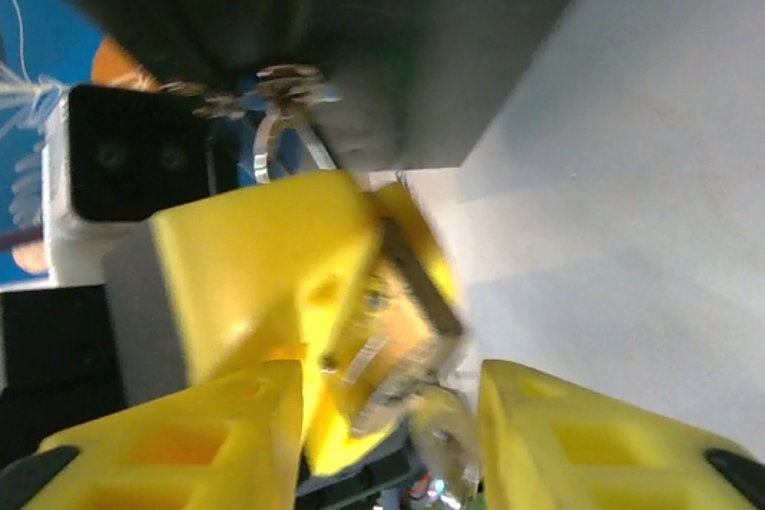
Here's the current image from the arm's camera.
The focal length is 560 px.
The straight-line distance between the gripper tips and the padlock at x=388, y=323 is 0.012 m.
